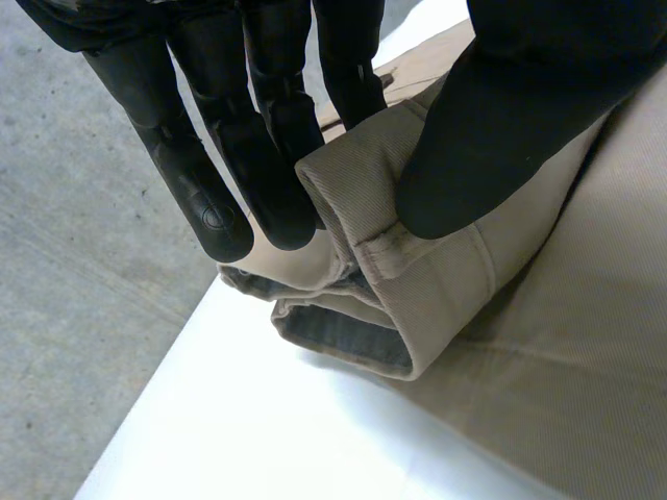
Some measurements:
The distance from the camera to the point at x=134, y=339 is 0.606 meters.
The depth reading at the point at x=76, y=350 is 0.564 meters.
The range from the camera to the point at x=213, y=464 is 0.350 meters.
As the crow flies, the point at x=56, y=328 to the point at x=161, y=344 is 0.138 meters.
